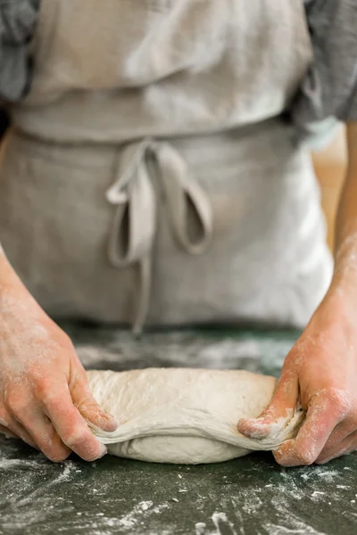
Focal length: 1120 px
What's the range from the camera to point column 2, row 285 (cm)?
99.4
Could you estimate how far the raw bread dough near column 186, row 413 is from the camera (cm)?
95.7
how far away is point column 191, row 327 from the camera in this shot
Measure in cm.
124.1
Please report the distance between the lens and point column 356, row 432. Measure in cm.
94.0
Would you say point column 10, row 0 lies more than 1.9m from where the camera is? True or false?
false
